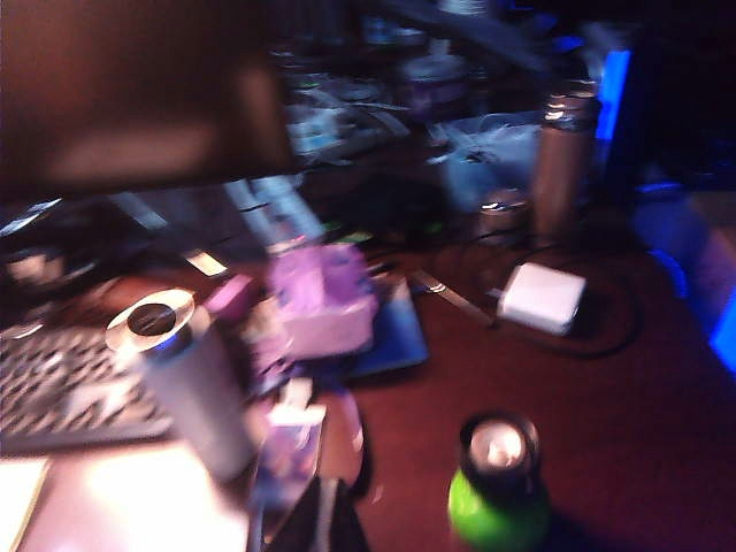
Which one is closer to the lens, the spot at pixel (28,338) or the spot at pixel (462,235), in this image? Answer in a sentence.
The spot at pixel (28,338) is closest.
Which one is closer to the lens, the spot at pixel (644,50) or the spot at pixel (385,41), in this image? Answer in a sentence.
The spot at pixel (644,50) is closest.
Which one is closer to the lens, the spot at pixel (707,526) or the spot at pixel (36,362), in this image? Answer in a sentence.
The spot at pixel (707,526) is closest.
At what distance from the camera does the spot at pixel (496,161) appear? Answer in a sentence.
Its depth is about 76.0 cm.
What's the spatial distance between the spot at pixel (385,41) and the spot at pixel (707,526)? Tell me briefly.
Just about 97.8 cm.
